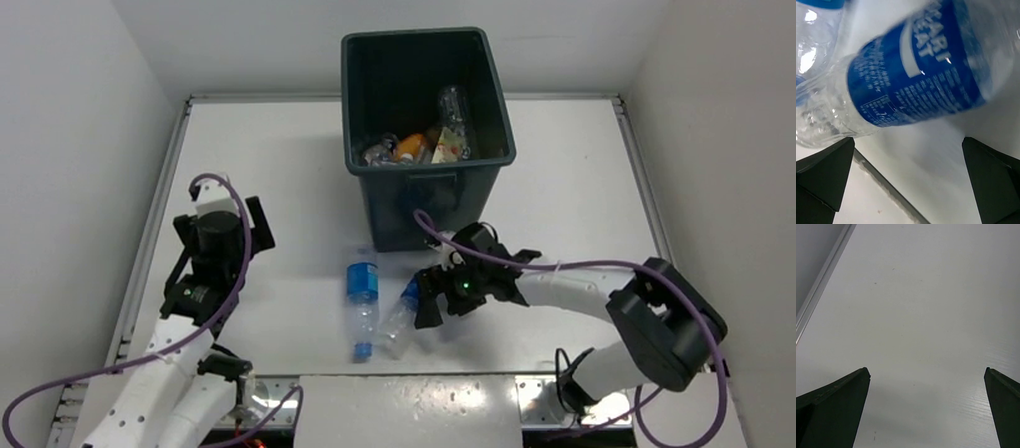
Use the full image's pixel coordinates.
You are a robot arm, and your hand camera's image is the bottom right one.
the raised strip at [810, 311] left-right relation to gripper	left
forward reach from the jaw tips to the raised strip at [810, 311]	19 centimetres
